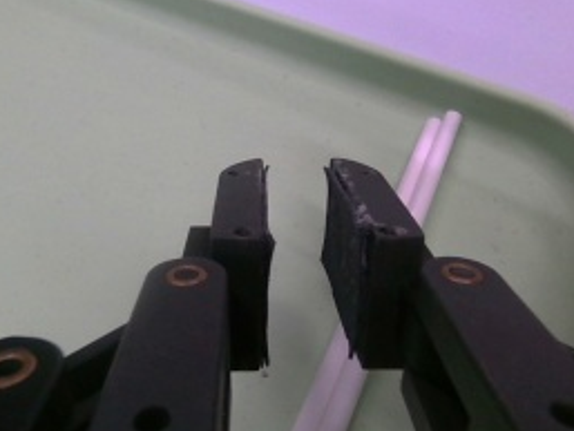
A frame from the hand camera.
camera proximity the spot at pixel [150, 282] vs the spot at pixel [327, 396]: spot at pixel [150, 282]
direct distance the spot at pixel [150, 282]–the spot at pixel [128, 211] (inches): 2.8
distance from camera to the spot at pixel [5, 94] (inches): 6.7
